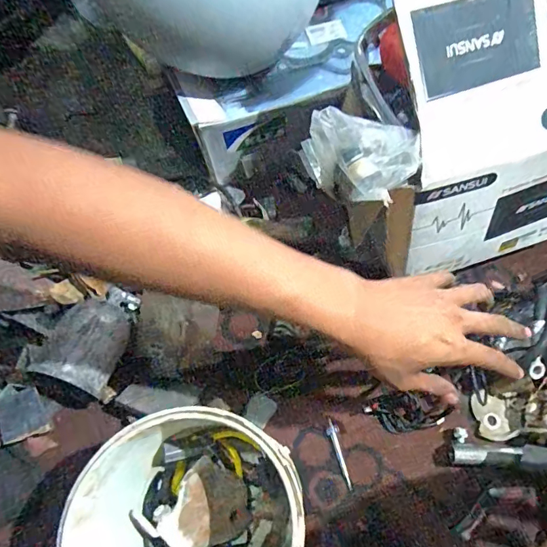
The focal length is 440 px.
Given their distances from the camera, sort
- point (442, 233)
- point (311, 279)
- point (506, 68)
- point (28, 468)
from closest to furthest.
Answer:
1. point (311, 279)
2. point (506, 68)
3. point (442, 233)
4. point (28, 468)

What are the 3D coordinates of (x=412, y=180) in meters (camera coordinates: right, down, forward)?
(0.135, -0.088, 0.422)

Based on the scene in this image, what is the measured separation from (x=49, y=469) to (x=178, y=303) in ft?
0.79

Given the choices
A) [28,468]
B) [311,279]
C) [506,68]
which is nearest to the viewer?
[311,279]

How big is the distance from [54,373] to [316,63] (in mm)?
483

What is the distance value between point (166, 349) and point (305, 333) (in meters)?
0.17

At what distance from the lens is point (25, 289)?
547 mm

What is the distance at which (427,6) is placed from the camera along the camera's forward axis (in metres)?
0.36

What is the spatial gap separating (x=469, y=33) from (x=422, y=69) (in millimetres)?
54

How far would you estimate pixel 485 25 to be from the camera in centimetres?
38.0

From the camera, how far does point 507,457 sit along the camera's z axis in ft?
1.55

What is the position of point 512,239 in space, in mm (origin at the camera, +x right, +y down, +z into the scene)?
(298, -42, 529)

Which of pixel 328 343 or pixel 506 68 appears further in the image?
pixel 328 343

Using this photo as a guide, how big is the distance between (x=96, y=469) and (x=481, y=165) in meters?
0.43

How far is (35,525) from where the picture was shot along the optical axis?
51.8cm

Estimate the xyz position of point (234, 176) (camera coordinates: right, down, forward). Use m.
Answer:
(-0.050, -0.131, 0.622)

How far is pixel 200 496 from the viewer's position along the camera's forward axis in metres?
0.46

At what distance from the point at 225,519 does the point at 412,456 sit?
224 mm

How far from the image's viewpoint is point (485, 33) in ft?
1.25

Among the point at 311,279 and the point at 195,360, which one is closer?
the point at 311,279

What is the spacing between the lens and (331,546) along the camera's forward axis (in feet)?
1.57

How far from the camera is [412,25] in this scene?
364 mm

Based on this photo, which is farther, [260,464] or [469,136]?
[260,464]
